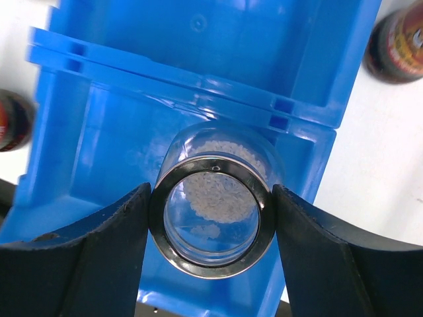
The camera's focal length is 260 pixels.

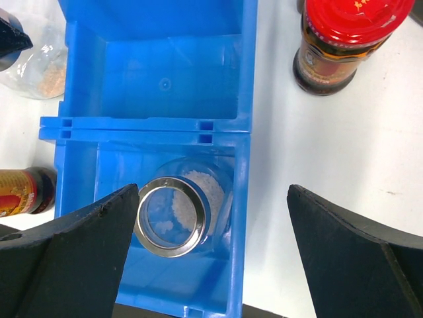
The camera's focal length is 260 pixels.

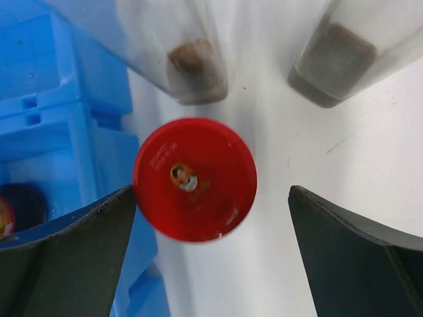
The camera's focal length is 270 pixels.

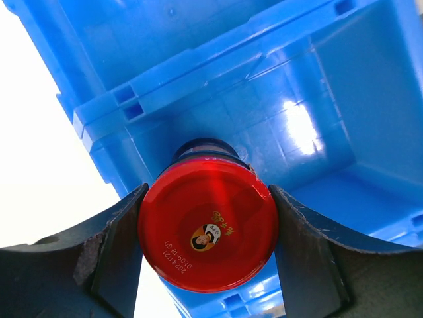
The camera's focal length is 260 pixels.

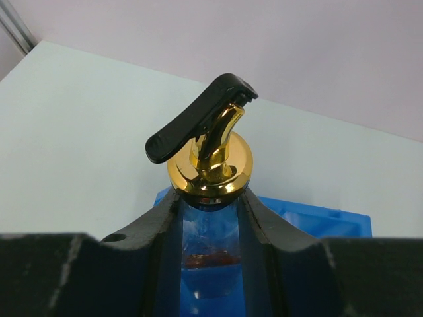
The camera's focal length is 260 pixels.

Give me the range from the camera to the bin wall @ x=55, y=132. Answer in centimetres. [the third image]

20.0 cm

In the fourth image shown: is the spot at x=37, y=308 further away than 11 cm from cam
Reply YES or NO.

NO

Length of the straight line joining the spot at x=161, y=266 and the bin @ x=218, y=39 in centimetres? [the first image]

21.9 cm

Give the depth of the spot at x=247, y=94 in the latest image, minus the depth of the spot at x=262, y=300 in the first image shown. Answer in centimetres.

-8.7 cm

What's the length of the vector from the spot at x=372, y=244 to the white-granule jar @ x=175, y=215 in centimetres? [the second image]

17.2 cm

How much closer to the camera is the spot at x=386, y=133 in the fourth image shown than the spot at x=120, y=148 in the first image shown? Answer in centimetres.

7.9 cm

